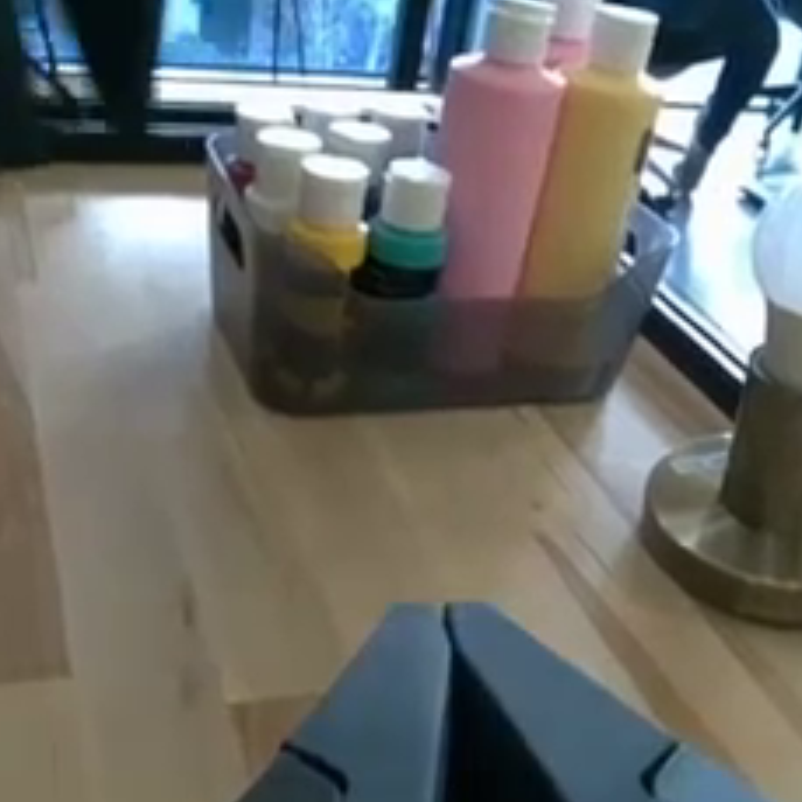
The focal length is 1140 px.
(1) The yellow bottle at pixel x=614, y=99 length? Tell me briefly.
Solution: End to end, the yellow bottle at pixel x=614, y=99 spans about 0.124 metres.
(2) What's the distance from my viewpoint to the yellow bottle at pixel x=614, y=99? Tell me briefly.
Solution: Along the camera's viewing axis, the yellow bottle at pixel x=614, y=99 is 0.476 metres out.
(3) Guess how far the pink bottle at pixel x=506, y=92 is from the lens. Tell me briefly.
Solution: The depth of the pink bottle at pixel x=506, y=92 is 0.466 metres.
